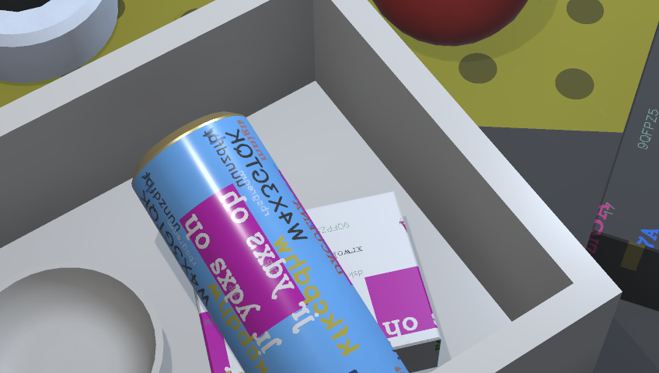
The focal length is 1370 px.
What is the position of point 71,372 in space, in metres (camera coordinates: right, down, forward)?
(-0.105, 0.076, 0.556)

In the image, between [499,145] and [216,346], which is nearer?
[216,346]

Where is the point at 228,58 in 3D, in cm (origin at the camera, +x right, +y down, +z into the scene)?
(-4.3, -5.5, 58.6)

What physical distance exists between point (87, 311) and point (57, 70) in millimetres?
128

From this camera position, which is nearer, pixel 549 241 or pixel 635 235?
pixel 549 241

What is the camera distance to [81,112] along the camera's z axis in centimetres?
55.4

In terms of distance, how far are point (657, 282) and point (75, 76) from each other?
0.250 meters

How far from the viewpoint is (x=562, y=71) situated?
0.644 meters

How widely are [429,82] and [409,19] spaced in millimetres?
75

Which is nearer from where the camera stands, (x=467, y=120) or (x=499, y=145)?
(x=467, y=120)

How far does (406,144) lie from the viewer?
1.893 ft

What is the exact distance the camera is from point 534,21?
0.661 meters

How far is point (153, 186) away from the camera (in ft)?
1.719

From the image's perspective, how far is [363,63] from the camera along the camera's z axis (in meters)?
0.575

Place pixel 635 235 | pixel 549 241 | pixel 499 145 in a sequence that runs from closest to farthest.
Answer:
pixel 549 241 → pixel 635 235 → pixel 499 145

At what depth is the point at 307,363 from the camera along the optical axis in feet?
1.640

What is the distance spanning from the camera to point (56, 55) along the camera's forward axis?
62.8cm

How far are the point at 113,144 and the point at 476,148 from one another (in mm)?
158

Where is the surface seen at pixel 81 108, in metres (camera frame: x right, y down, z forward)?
(-0.100, -0.032, 0.552)

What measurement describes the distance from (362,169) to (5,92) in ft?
0.567

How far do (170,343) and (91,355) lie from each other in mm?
33

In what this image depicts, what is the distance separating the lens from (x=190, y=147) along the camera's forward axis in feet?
1.701

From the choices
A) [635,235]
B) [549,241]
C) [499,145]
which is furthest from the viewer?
[499,145]
